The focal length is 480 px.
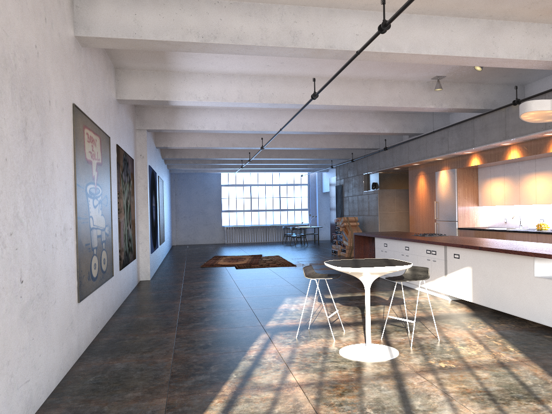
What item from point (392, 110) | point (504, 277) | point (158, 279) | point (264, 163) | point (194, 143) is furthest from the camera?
point (264, 163)

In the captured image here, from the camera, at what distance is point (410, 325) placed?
6163 millimetres

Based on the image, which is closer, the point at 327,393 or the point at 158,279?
the point at 327,393

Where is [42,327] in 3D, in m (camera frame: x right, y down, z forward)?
(-2.06, 0.89, 3.87)

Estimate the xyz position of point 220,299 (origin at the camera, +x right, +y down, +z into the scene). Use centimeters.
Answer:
(-132, 143, 829)

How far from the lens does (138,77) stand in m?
8.12

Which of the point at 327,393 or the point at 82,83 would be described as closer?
the point at 327,393

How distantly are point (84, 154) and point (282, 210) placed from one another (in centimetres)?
1957

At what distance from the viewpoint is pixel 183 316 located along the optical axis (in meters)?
7.03

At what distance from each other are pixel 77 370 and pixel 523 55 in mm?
6550

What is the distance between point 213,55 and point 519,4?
433 centimetres

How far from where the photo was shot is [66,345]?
4.58 meters

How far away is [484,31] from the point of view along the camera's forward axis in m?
6.26

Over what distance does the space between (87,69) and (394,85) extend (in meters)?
5.57

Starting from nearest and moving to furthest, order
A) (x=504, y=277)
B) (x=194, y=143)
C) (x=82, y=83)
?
1. (x=82, y=83)
2. (x=504, y=277)
3. (x=194, y=143)

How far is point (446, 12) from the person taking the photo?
19.7 feet

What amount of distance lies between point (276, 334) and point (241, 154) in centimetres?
1195

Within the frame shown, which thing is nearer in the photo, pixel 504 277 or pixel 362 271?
pixel 362 271

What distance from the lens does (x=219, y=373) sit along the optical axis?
447 cm

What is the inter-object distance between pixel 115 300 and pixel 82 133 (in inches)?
119

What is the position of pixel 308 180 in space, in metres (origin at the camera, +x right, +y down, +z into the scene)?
(0.62, -1.97, 25.31)

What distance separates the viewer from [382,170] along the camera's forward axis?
1434 centimetres

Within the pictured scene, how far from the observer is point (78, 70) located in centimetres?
537
